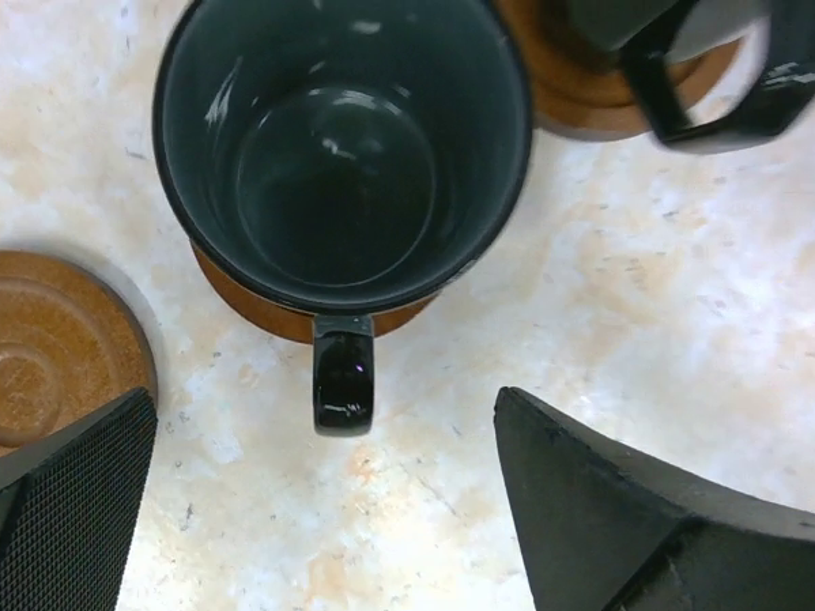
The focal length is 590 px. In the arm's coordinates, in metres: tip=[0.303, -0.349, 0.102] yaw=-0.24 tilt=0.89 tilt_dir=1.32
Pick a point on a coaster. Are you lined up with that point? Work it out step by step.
Coaster: pixel (11, 346)
Going straight down, the gripper lands at: (324, 402)
Offset right in the picture ≈ -0.120 m
Offset up in the picture ≈ 0.013 m
Picture right, in the arm's axes = (cos(yaw), sin(yaw)) = (cos(-0.24), sin(-0.24)) = (0.971, -0.238)
Picture up, in the arm's axes = (-sin(yaw), cos(yaw)) = (0.238, 0.971)
Move = offset right · picture right + offset up · picture up = -0.120 · (0.971, -0.238) + 0.013 · (0.238, 0.971) = (-0.113, 0.041) m
Goal = tip + move = (0.303, -0.349) + (-0.113, 0.041) = (0.190, -0.308) m
Length of the move = √((-0.113)² + 0.041²) = 0.120 m
Lined up (within 0.02 m)? 0.120 ≥ 0.02, so no
